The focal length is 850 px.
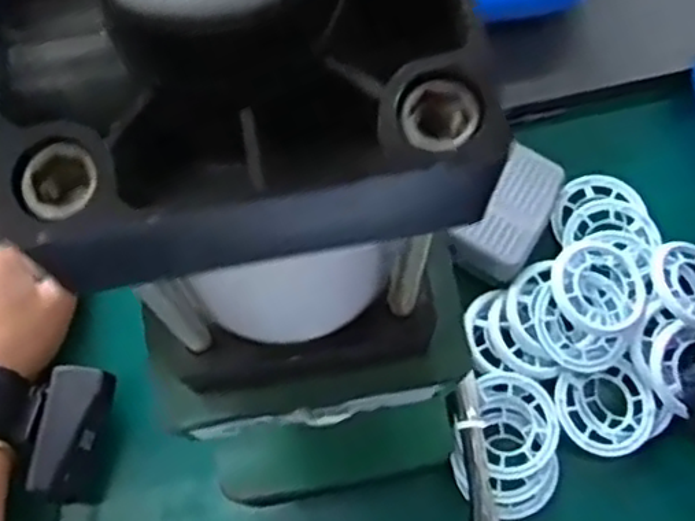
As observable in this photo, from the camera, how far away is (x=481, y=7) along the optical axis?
53.2 centimetres

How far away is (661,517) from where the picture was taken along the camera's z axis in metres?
0.479

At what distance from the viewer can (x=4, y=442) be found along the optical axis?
0.442m

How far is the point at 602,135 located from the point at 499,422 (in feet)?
0.686

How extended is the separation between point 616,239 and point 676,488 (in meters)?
0.147

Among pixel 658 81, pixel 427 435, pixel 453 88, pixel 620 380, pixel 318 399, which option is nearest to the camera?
pixel 453 88

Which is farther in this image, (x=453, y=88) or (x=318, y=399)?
(x=318, y=399)

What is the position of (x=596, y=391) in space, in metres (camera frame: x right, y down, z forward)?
(0.145, 0.076, 0.495)

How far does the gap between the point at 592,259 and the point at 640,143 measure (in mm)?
110

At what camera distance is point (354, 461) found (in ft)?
1.475

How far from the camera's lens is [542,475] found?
18.79 inches

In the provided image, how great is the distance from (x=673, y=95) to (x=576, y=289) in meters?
0.160

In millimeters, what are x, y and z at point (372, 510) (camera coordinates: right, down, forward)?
(14, 143, 483)

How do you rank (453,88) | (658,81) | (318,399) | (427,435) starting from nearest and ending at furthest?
(453,88) < (318,399) < (427,435) < (658,81)

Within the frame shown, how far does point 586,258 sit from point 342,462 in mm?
187

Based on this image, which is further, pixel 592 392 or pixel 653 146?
pixel 653 146

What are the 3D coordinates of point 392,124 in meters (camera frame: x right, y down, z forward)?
(0.006, -0.019, 0.120)

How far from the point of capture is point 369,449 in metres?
0.449

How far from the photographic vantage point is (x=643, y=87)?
0.551 metres

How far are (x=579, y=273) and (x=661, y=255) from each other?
5.3cm

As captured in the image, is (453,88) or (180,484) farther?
(180,484)

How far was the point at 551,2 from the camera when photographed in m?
0.514

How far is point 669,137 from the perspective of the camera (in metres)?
0.559
